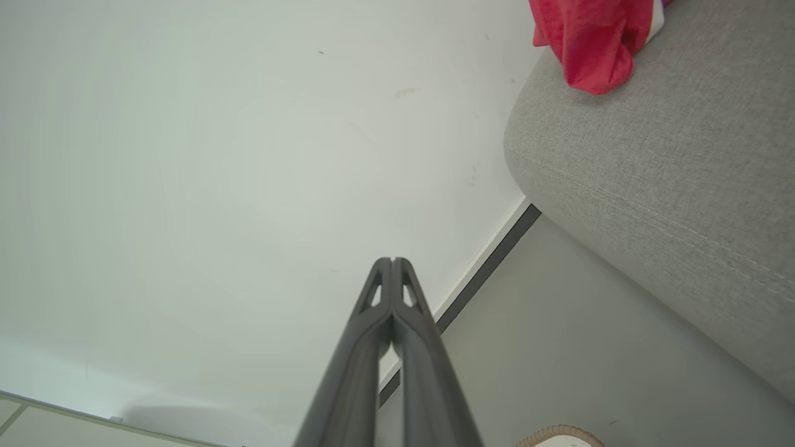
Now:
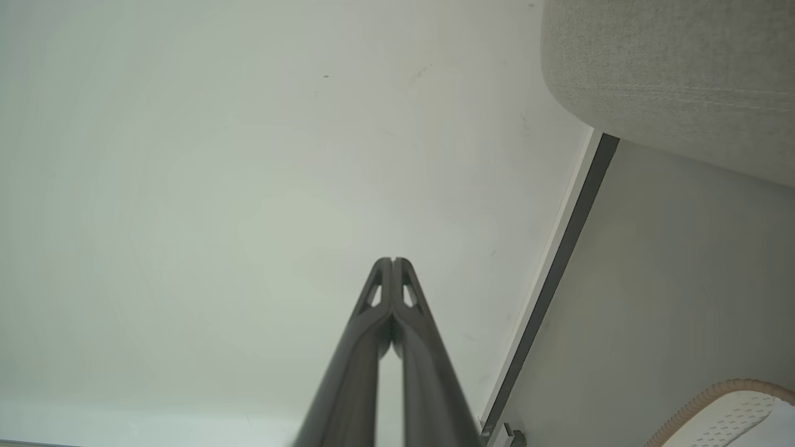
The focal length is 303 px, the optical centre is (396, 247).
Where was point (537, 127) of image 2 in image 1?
[482, 180]
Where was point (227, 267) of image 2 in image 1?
[131, 194]
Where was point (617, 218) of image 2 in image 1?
[516, 277]
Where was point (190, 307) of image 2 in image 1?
[67, 223]
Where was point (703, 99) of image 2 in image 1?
[606, 199]
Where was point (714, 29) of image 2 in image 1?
[630, 153]
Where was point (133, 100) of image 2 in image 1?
out of view
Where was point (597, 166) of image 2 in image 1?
[515, 230]
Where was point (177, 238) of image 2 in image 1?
[84, 141]
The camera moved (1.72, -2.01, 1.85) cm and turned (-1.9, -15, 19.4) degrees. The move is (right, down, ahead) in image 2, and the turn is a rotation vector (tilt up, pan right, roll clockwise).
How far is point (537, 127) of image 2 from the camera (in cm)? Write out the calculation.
In image 1: (482, 180)
Lens distortion: small
With the camera's turn undone = (482, 180) rotated by (1.9, 15, -19.4) degrees = (543, 120)
Parallax in y = 120 - 127 = -7 px, too small to triangulate
Depth by eye ≈ 59.5 cm
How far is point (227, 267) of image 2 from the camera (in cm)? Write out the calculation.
In image 1: (131, 194)
Lens distortion: too large to triangulate
Depth by eye ≈ 71.1 cm
